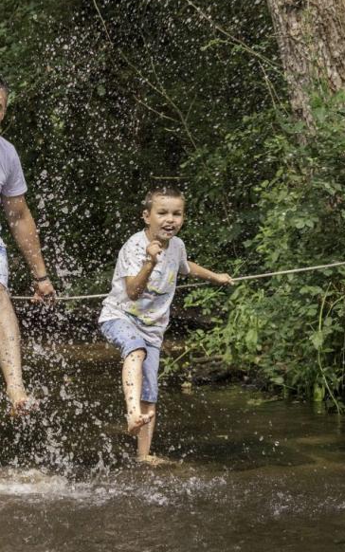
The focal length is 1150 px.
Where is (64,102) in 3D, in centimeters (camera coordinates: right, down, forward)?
(-121, -194, 1292)

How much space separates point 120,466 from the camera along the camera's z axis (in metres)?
6.15

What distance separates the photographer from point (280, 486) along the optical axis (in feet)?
18.1

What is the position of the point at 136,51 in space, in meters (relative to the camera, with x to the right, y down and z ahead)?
(-0.39, -2.45, 12.54)

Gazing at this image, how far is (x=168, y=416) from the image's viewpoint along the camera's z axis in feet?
25.5

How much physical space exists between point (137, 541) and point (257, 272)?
4.70 metres

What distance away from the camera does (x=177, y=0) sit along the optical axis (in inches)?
473

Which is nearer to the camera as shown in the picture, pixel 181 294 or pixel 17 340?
pixel 17 340

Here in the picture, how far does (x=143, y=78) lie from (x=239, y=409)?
205 inches

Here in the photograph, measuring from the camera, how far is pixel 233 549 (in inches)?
176

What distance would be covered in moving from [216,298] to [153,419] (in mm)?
3068

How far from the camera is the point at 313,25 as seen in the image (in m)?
8.57

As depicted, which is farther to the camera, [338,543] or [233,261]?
[233,261]

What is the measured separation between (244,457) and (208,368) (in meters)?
3.31

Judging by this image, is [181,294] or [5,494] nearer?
[5,494]

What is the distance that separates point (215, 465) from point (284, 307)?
1.98 metres

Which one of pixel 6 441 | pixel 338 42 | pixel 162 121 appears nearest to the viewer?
pixel 6 441

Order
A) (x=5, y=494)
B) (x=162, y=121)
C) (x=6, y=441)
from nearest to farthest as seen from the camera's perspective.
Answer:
(x=5, y=494) → (x=6, y=441) → (x=162, y=121)

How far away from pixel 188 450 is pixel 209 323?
5432 millimetres

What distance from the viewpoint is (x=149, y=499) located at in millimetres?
5292

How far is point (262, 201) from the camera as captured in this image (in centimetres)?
838

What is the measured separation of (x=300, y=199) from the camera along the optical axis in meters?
7.76

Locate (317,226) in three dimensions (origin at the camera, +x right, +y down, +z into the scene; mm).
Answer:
(960, -331, 7644)
